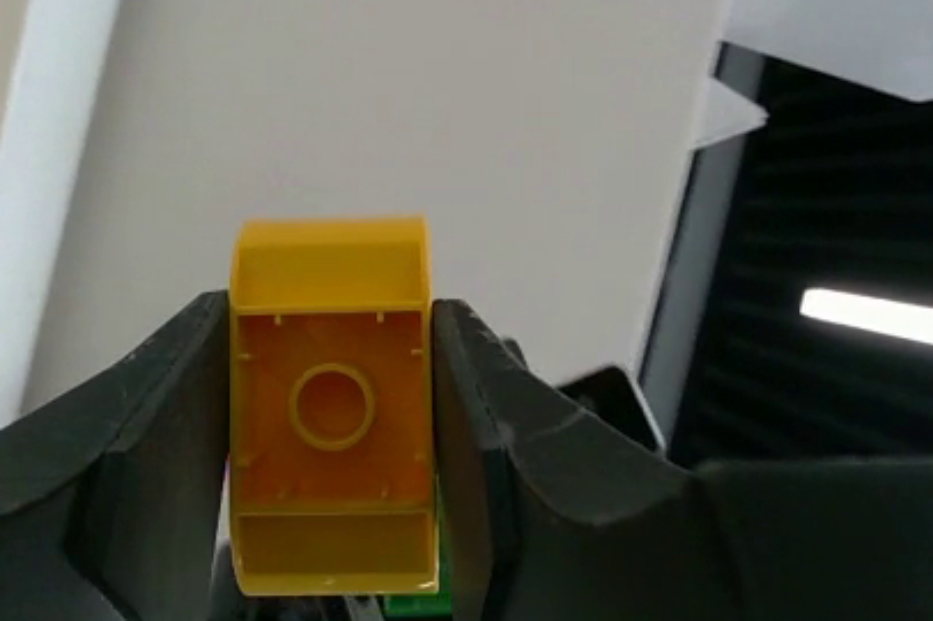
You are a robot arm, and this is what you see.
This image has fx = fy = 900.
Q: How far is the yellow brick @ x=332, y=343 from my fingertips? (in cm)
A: Distance is 1.4 centimetres.
